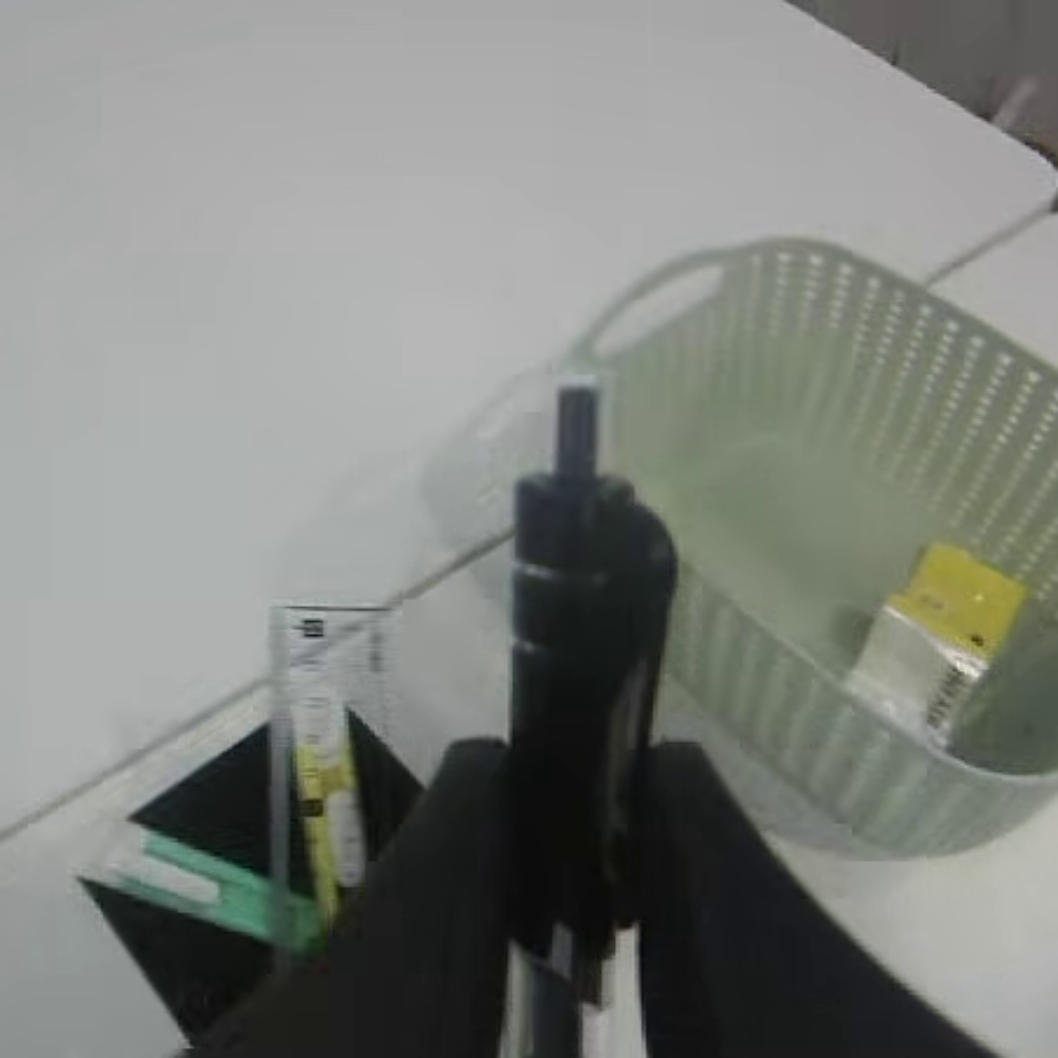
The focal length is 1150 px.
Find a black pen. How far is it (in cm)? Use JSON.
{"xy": [574, 705], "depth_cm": 10.8}
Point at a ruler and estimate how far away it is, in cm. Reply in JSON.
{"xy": [321, 750], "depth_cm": 29.6}
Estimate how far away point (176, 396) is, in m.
0.505
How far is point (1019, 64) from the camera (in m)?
1.664
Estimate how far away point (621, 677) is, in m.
0.108
